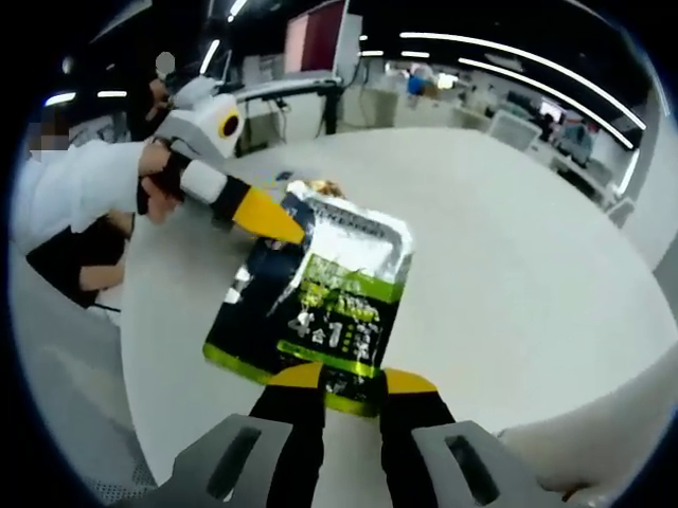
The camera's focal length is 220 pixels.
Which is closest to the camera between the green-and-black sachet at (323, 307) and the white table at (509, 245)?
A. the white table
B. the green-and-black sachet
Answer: B. the green-and-black sachet
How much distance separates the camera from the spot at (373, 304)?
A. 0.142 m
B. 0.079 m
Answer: A. 0.142 m
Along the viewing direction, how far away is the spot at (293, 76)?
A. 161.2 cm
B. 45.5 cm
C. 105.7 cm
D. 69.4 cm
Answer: B. 45.5 cm
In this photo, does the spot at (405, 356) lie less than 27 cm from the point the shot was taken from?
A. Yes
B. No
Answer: A. Yes
